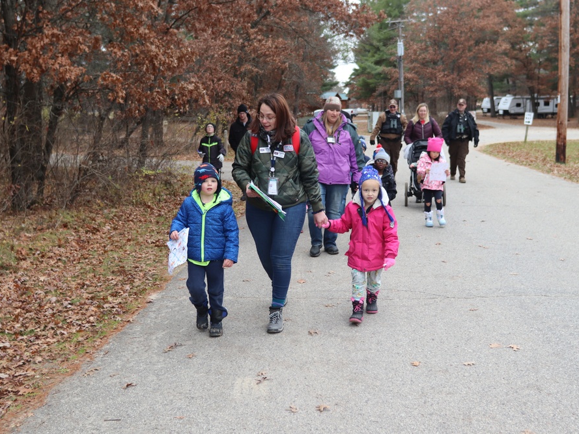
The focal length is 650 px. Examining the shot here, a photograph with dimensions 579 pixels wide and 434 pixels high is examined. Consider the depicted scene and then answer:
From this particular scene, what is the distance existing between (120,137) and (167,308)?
24.4ft

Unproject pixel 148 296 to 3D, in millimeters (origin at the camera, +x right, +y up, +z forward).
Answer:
(-1512, -855, 6982)

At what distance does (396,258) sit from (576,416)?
4510 mm

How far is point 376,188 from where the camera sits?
577cm

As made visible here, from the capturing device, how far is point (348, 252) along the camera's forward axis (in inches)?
233

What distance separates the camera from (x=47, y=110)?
12.7m

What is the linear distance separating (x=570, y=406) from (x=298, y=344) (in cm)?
211

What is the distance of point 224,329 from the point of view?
5711 millimetres

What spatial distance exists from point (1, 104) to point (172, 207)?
3892mm

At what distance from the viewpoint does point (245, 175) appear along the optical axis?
547cm

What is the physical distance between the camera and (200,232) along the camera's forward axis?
5.32 m

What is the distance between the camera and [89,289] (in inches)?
289

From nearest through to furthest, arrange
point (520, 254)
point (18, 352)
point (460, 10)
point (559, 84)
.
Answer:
point (18, 352), point (520, 254), point (559, 84), point (460, 10)

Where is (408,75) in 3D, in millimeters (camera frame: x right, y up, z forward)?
(9859, 11689, 53402)

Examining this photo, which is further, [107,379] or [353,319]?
[353,319]

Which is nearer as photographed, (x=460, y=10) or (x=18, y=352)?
(x=18, y=352)

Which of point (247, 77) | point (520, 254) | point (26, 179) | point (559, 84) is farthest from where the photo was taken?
point (247, 77)

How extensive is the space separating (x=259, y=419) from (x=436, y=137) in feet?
30.1

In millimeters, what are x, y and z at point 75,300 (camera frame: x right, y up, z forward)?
(-2256, -880, 6867)

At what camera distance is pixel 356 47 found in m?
46.1

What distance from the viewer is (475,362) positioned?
15.6 ft

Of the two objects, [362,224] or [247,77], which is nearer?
[362,224]

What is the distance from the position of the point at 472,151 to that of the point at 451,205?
17.6 metres
